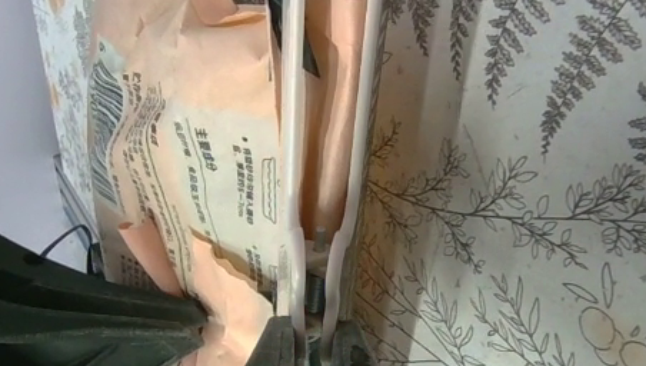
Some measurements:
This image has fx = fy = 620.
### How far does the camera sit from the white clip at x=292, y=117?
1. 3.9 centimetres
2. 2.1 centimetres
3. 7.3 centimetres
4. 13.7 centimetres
4. 13.7 centimetres

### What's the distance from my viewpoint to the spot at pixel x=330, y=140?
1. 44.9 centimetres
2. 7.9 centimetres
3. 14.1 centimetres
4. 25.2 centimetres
3. 14.1 centimetres

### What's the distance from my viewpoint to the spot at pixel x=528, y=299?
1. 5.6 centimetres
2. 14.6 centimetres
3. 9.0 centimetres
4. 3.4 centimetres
2. 14.6 centimetres

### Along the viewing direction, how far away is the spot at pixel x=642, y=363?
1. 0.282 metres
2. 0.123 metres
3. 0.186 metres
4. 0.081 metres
2. 0.123 metres

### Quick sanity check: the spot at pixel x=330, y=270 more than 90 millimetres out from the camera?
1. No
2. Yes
2. Yes

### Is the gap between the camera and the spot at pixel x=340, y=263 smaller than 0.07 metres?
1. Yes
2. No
2. No

